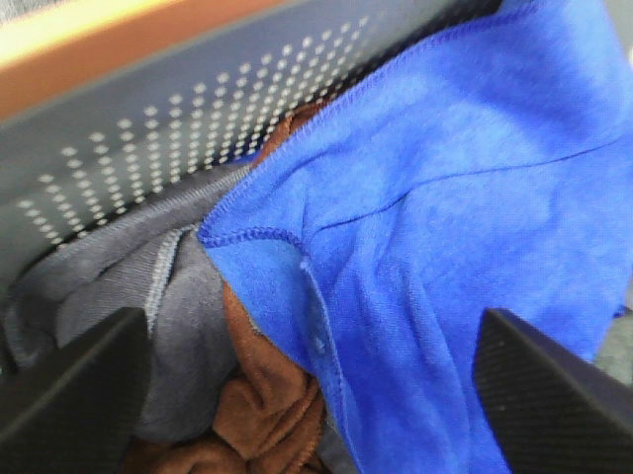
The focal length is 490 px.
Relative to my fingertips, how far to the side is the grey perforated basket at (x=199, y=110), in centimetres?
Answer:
4.6 centimetres left
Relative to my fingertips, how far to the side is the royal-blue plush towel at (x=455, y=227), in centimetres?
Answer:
7.3 centimetres right
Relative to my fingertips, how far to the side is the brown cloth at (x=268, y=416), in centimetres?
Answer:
2.1 centimetres left
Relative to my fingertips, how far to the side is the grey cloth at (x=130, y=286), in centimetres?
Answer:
8.3 centimetres left
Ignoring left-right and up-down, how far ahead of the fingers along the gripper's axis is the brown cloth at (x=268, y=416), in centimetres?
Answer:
about 8.9 centimetres
